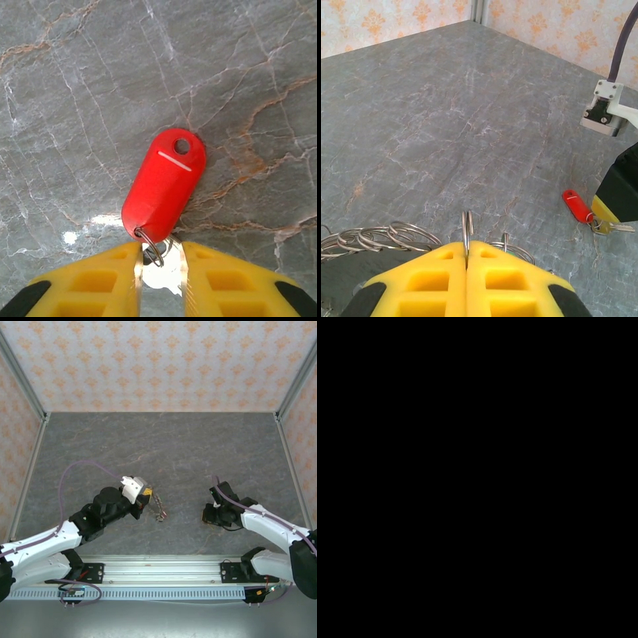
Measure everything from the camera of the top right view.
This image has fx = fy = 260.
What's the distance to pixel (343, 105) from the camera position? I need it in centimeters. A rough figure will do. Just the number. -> 41
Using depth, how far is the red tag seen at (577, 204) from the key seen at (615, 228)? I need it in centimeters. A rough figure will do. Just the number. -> 5
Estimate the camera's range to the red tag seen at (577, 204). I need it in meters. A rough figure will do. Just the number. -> 0.32
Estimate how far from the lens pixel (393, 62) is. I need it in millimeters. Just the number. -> 528
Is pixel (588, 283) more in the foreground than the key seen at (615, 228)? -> Yes.
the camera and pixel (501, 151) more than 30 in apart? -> No.
